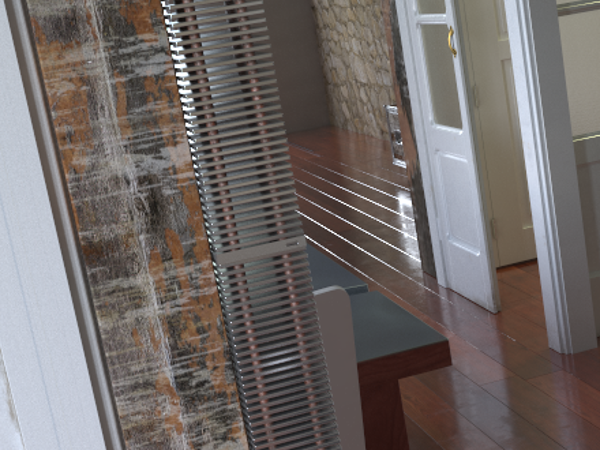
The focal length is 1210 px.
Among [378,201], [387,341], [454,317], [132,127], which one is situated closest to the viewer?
[132,127]

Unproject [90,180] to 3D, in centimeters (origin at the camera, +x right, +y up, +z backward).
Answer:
(-25, 5, -147)

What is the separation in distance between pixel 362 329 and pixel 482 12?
2902 millimetres

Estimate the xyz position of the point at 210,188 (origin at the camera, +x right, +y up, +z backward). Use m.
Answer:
(-0.11, 0.04, -1.49)

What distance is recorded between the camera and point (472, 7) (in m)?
5.17

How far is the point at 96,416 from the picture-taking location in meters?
1.53

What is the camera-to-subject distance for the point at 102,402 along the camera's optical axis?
5.07 ft

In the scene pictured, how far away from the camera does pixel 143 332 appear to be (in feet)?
4.98

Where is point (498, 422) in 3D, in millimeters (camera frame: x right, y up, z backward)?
(609, -605, -3659)

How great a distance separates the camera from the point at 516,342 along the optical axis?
4.36 meters

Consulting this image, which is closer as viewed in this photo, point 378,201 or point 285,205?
point 285,205

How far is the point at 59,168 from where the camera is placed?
1492 mm

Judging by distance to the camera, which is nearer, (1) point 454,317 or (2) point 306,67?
(1) point 454,317

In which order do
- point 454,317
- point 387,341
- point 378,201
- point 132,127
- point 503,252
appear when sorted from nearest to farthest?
point 132,127
point 387,341
point 454,317
point 503,252
point 378,201

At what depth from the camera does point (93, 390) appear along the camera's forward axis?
154 centimetres

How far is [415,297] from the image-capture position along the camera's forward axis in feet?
17.0

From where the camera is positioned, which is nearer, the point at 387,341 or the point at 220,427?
the point at 220,427

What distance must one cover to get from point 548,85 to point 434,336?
174 cm

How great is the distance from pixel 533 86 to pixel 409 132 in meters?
1.44

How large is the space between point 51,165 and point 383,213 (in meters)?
5.63

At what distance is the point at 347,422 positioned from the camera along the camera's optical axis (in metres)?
2.05

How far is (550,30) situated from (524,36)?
9 cm

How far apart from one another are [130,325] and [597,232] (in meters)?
2.98
